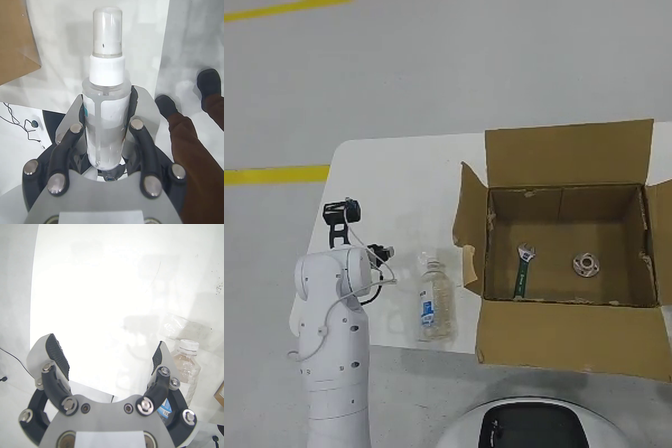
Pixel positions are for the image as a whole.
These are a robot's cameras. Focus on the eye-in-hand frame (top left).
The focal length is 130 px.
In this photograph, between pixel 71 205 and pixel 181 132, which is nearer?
pixel 71 205

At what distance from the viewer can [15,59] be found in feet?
0.517

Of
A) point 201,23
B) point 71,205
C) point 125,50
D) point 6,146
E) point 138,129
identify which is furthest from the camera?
point 6,146

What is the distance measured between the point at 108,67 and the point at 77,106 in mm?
45

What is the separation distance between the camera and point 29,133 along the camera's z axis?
1.444 metres

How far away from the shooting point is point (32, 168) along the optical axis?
0.225ft

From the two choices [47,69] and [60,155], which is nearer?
[60,155]

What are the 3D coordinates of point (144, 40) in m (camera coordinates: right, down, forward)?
(0.039, -0.085, 0.143)

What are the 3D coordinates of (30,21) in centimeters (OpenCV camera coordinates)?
(-12.1, -13.2, 16.2)

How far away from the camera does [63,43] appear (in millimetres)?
170

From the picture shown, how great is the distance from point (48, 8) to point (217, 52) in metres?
0.799

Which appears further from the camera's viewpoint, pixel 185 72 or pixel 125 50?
pixel 185 72

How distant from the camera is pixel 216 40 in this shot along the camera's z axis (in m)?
0.576

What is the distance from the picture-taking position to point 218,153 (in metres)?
0.944

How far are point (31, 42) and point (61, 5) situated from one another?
0.074 metres

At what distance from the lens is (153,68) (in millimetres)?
159

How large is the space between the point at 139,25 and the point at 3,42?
0.167m

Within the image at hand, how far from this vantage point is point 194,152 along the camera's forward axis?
52.5 cm

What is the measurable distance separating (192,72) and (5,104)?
1.739 metres

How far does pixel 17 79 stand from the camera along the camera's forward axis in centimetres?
23.5

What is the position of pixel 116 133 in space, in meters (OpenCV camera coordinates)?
(0.003, 0.019, 0.112)

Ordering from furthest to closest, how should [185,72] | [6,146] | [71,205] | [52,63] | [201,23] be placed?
1. [6,146]
2. [185,72]
3. [201,23]
4. [52,63]
5. [71,205]
